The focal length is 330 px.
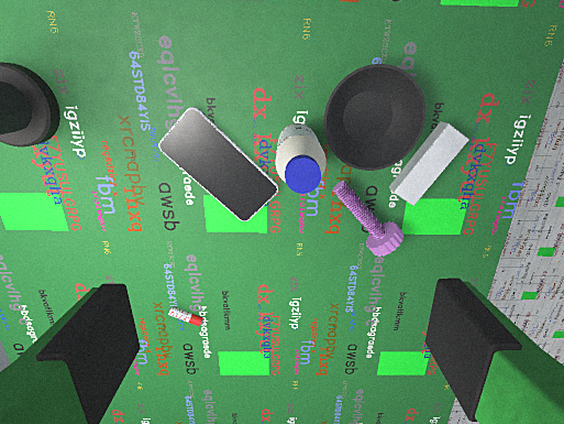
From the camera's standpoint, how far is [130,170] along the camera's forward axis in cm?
42.6

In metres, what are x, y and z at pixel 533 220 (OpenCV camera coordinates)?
(0.905, 0.033, 1.140)

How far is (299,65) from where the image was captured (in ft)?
1.24

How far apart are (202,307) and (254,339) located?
101 millimetres

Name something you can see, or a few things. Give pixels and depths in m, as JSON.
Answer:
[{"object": "bowl", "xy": [374, 117], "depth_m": 0.393}, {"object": "block", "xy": [428, 162], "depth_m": 0.391}, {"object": "phone", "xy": [218, 164], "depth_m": 0.413}, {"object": "battery", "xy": [185, 316], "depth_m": 0.495}, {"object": "bolt", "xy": [380, 235], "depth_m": 0.419}, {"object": "bottle", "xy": [300, 166], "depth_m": 0.267}]

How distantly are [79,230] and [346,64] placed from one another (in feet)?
1.34

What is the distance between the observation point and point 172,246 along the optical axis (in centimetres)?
46.5

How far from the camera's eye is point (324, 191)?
432 mm

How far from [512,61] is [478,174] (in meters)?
0.13

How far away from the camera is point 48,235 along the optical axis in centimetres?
46.1

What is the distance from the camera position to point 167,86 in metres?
0.39

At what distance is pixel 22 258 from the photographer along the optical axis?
0.48 meters

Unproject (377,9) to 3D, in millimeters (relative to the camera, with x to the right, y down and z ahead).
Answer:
(103, -217, 356)

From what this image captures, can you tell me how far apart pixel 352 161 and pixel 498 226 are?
9.54 inches

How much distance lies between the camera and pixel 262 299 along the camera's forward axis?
1.631 feet
